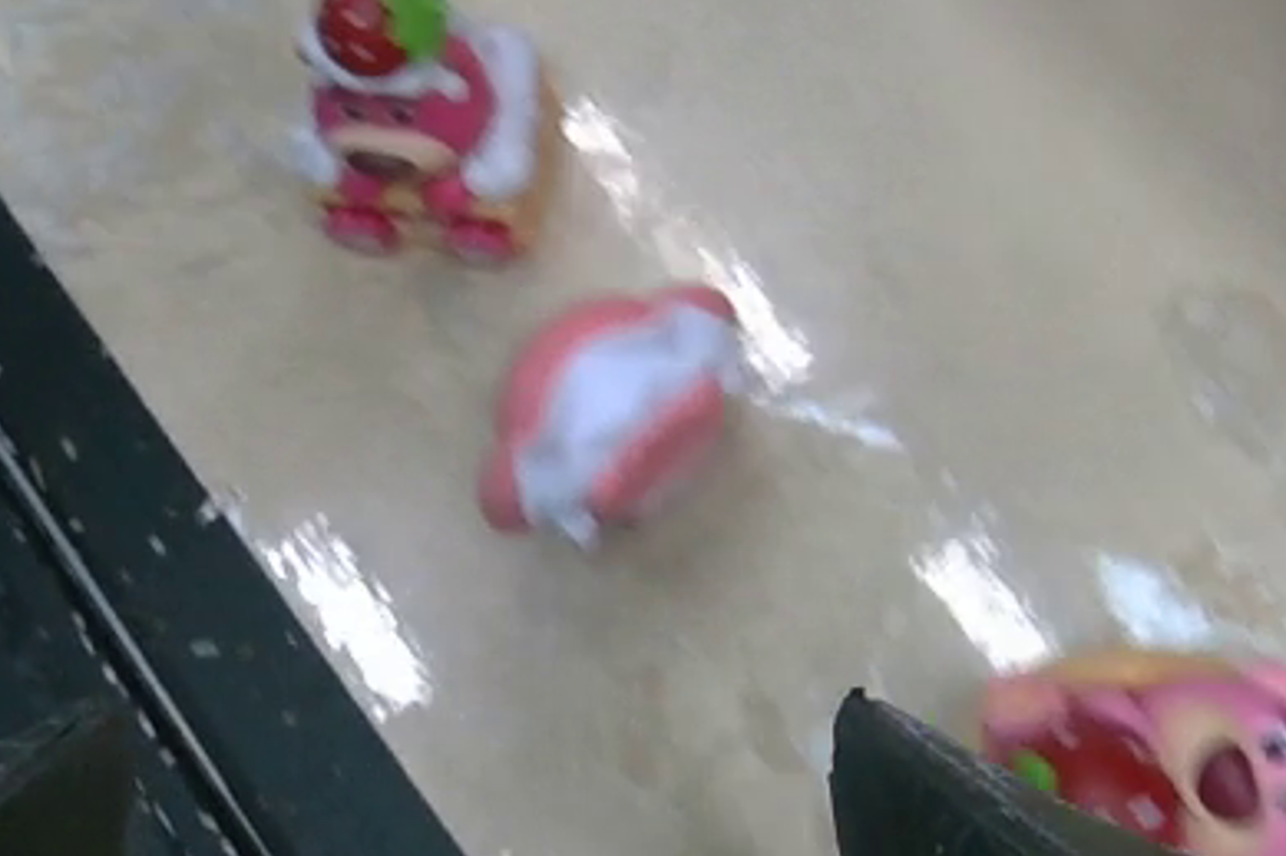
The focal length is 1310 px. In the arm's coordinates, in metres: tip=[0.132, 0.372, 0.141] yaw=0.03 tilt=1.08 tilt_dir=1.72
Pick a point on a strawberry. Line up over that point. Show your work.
Strawberry: at (381, 8)
Spot straight below the gripper: (612, 769)
Error right in the image ~ -0.028 m
Error up in the image ~ 0.128 m
Image right, in the arm's axes = (cos(yaw), sin(yaw)) = (cos(0.03), sin(0.03)) = (1.000, 0.030)
Image up, in the arm's axes = (-sin(yaw), cos(yaw)) = (-0.030, 1.000)
Move = error right * image right + error up * image up = -0.028 * (1.000, 0.030) + 0.128 * (-0.030, 1.000) = (-0.032, 0.127) m
New position = tip + move = (0.132, 0.372) + (-0.032, 0.127) = (0.100, 0.499) m
Length of the move = sqrt((-0.032)**2 + 0.127**2) = 0.131 m
Already lined up (within 0.02 m)? 0.131 >= 0.02, so no
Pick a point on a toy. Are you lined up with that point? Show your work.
Toy: at (428, 140)
Spot straight below the gripper: (612, 769)
Error right in the image ~ -0.027 m
Error up in the image ~ 0.118 m
Image right, in the arm's axes = (cos(yaw), sin(yaw)) = (cos(0.03), sin(0.03)) = (1.000, 0.030)
Image up, in the arm's axes = (-sin(yaw), cos(yaw)) = (-0.030, 1.000)
Move = error right * image right + error up * image up = -0.027 * (1.000, 0.030) + 0.118 * (-0.030, 1.000) = (-0.031, 0.117) m
New position = tip + move = (0.132, 0.372) + (-0.031, 0.117) = (0.101, 0.489) m
Length of the move = sqrt((-0.031)**2 + 0.117**2) = 0.121 m
Lined up (within 0.02 m)? 0.121 >= 0.02, so no
